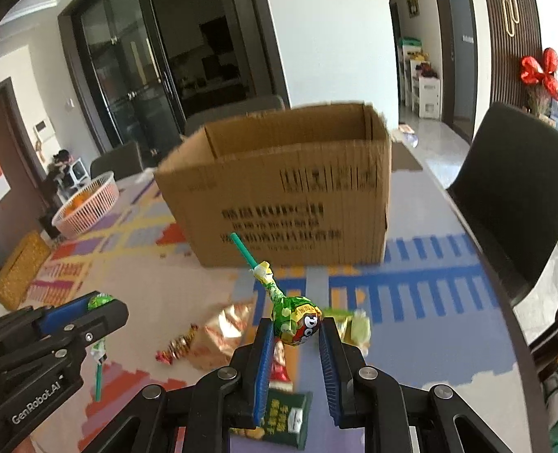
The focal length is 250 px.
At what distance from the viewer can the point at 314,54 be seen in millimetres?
1096

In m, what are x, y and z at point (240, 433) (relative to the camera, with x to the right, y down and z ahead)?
(-0.035, 0.167, 0.154)

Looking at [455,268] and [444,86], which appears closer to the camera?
[455,268]

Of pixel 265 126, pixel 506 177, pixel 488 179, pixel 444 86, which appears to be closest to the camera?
pixel 265 126

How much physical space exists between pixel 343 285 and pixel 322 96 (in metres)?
1.26

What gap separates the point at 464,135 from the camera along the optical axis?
91.15 inches

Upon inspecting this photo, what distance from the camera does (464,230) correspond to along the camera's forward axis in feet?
0.92

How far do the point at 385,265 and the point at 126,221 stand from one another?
54.9 cm

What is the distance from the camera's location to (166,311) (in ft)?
0.95

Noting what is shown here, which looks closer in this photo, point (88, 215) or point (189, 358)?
point (189, 358)

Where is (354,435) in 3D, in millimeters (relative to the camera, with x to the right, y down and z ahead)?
(58, 164, 143)

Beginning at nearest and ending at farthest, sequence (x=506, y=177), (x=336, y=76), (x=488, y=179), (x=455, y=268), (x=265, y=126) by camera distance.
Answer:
(x=455, y=268) → (x=265, y=126) → (x=506, y=177) → (x=488, y=179) → (x=336, y=76)

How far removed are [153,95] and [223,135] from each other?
159.2 cm

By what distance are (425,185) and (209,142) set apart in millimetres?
358

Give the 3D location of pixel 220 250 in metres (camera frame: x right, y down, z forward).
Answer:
(-0.071, 0.029, 0.301)

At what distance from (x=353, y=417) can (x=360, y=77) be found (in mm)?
1439

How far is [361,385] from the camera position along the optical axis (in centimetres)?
6.2

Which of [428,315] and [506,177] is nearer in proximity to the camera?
[428,315]

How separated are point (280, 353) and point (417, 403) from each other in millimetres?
168

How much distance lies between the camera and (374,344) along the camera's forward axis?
0.668 feet

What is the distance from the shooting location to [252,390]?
0.209 feet

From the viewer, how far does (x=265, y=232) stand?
266 mm

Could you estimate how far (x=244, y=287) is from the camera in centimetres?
29.4
